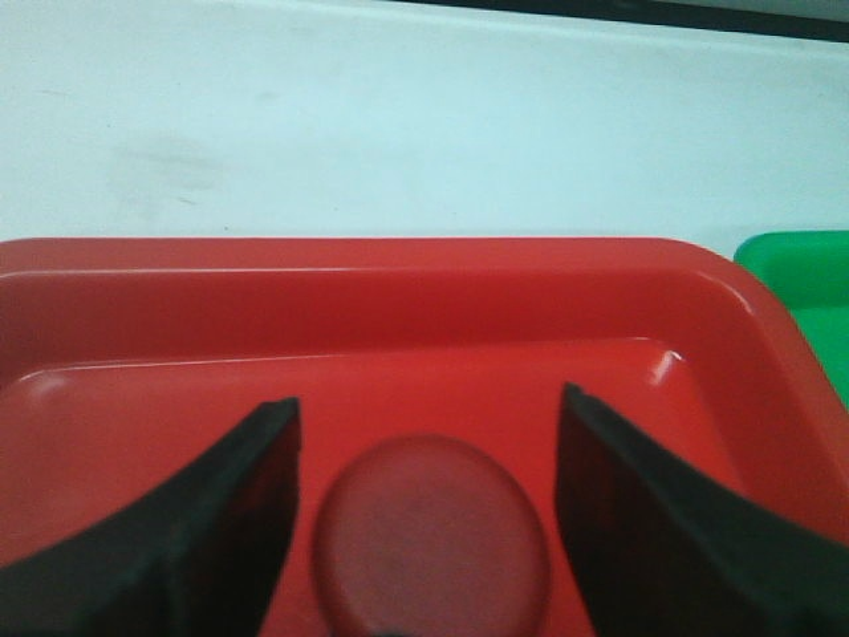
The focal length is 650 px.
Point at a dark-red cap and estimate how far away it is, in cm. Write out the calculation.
Pixel: (433, 551)
Endpoints: (315, 536), (544, 536)
Size in pixels = 544 - 315 = 229 px
True size ~ 4.0 cm
Distance = focal length * true size / size in pixels = 650 * 4.0 / 229 = 11.4 cm
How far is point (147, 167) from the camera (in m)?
0.244
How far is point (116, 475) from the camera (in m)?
0.174
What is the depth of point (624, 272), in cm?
21.5
